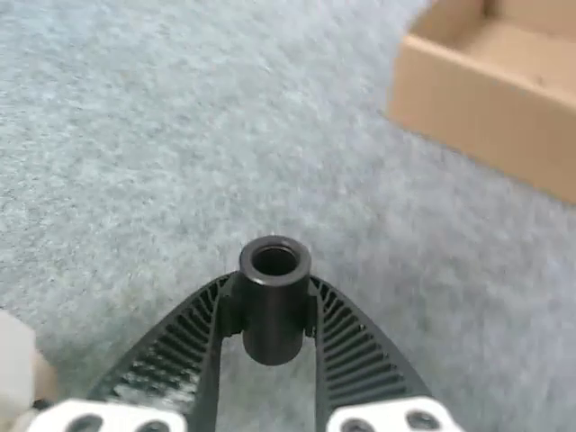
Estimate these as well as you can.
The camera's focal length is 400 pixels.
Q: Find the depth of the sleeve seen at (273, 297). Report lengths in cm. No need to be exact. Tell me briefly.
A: Approximately 11 cm.
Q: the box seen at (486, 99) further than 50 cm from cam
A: no
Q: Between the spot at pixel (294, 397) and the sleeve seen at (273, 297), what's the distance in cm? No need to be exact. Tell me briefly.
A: About 12 cm apart.
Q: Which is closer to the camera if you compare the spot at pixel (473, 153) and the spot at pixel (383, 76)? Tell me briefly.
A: Looks like the spot at pixel (473, 153).
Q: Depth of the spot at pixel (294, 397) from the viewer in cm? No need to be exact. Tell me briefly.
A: It's 21 cm away.
